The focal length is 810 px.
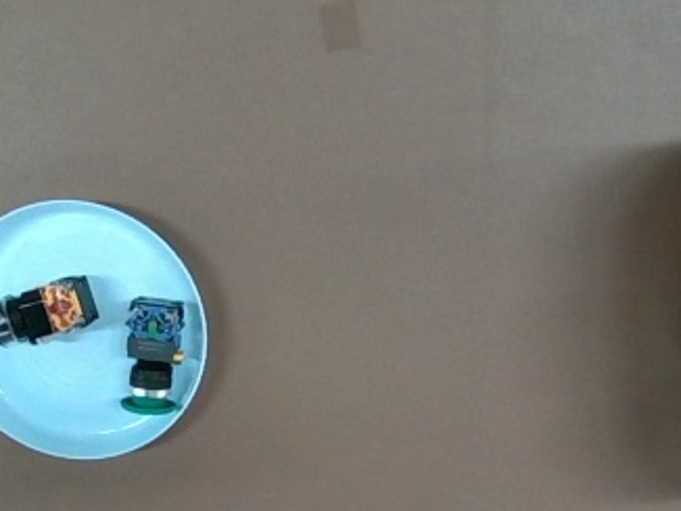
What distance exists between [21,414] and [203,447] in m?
0.134

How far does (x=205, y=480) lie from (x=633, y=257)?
34.3 cm

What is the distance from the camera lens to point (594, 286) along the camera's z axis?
56.7 centimetres

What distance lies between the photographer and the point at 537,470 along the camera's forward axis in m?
0.580

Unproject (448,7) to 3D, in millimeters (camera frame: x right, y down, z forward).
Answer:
(69, -158, 548)

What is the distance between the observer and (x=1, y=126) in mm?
556

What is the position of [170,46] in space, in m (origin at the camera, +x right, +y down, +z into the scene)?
(-0.113, -0.136, 0.551)

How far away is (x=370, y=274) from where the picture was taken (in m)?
0.566

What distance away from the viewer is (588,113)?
1.820 feet

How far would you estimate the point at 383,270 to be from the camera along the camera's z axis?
1.857 ft

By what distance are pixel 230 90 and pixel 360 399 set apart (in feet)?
0.755

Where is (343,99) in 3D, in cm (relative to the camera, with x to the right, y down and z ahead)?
(0.2, -10.2, 55.4)

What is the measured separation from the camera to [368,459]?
58.0 cm

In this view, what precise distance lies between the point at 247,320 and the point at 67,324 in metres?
0.123

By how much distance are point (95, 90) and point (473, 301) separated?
11.56 inches

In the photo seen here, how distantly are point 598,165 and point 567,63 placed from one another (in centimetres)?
7.0

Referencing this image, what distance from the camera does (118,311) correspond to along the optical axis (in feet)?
1.860

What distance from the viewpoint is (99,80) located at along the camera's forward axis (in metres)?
0.553
